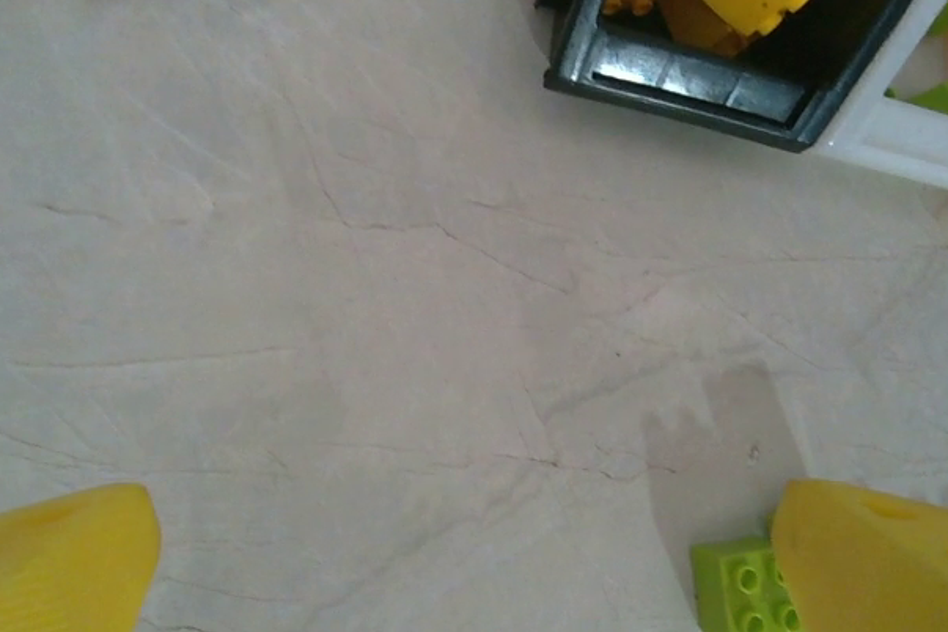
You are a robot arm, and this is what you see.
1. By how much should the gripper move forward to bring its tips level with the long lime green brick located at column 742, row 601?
81 mm.
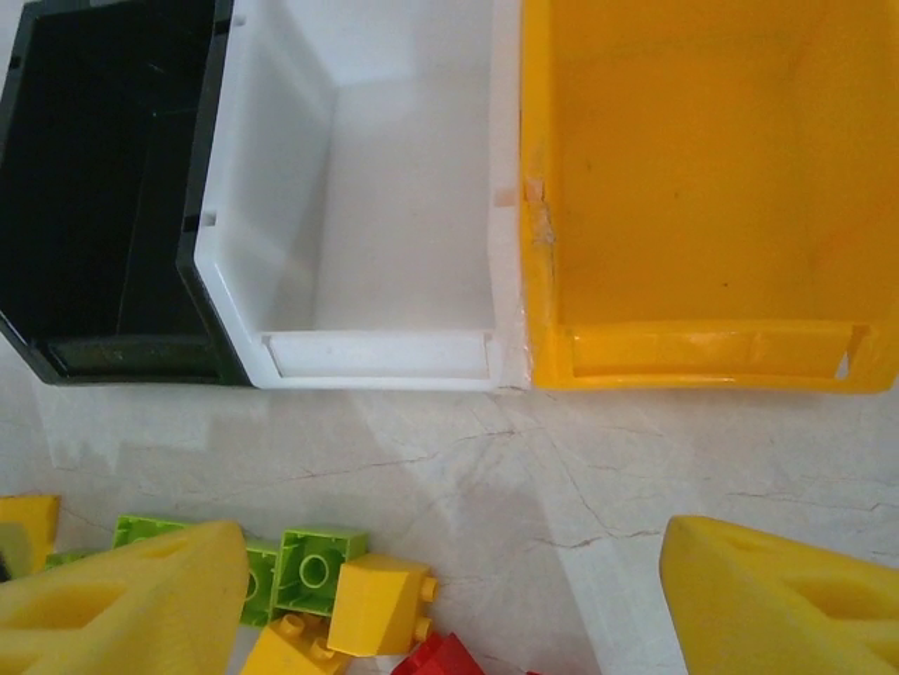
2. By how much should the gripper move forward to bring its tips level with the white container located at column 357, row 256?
198 mm.
